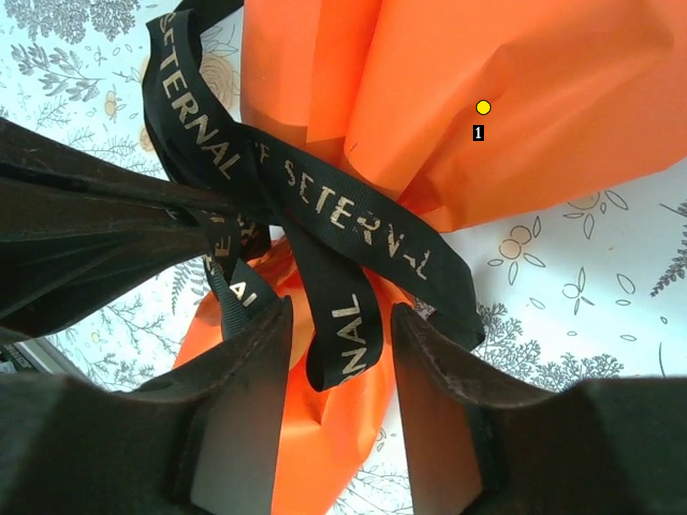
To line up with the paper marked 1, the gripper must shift right.
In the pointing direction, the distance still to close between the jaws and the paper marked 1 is three centimetres.
